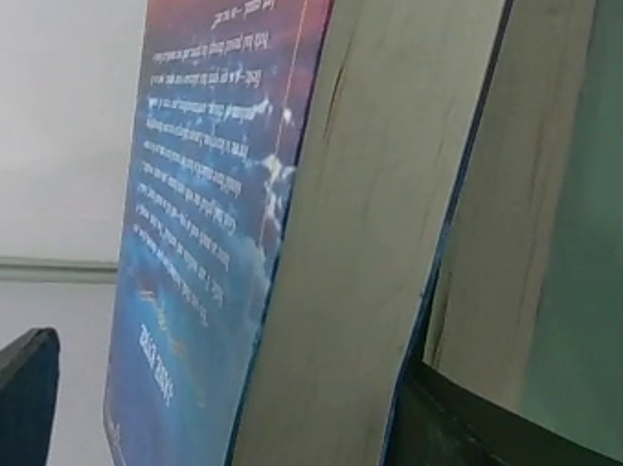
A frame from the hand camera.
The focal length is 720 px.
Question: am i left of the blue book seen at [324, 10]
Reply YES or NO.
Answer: YES.

